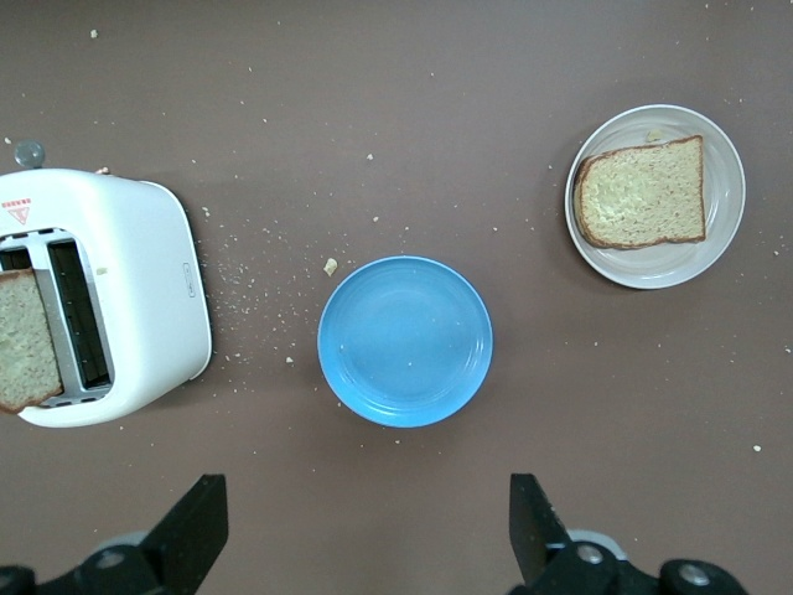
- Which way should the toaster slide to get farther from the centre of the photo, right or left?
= left
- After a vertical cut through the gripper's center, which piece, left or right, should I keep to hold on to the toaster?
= left
